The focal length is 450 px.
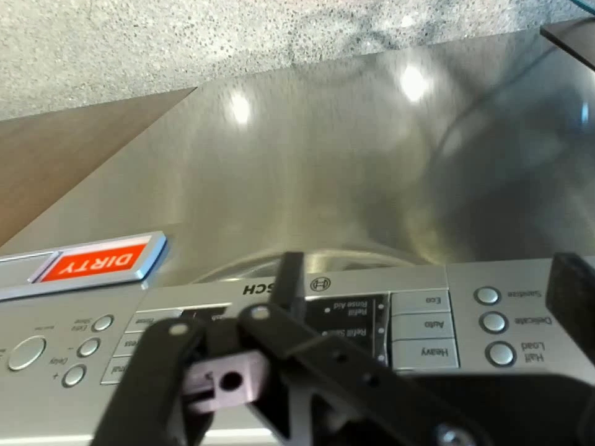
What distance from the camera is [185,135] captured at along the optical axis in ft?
2.052

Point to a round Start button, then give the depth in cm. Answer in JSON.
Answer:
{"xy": [26, 353], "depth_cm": 27.5}

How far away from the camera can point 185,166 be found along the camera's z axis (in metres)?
0.519

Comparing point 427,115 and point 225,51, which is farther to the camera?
point 225,51

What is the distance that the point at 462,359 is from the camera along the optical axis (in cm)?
19.7

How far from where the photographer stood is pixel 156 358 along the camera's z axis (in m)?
0.100

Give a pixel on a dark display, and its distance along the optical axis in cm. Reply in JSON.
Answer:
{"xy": [347, 318], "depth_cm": 23.2}

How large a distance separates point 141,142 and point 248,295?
1.457ft

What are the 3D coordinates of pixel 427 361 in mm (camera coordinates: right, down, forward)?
(59, 63, 200)

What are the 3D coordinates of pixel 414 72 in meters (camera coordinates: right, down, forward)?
(0.175, -0.225, 0.668)

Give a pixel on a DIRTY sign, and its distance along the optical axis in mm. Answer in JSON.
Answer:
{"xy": [95, 261], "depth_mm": 351}

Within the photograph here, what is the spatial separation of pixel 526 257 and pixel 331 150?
252 millimetres

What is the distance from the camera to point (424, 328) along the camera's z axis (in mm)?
214

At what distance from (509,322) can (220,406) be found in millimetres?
148

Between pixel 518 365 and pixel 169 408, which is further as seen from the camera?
pixel 518 365

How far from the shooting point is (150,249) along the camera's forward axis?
347mm

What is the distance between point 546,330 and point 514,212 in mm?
128

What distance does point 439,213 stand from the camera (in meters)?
0.326

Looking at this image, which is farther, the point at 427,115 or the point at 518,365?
the point at 427,115

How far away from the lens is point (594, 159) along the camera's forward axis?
34.1cm
